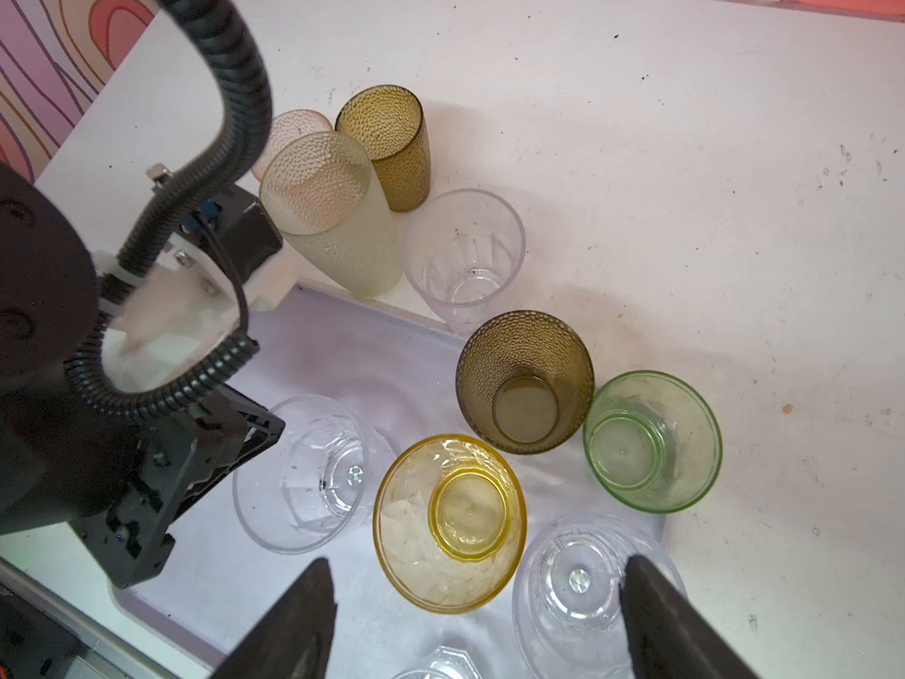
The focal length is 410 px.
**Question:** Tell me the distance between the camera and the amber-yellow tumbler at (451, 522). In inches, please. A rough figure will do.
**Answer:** Around 12 inches.

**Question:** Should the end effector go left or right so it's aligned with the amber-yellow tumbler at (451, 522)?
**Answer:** Left.

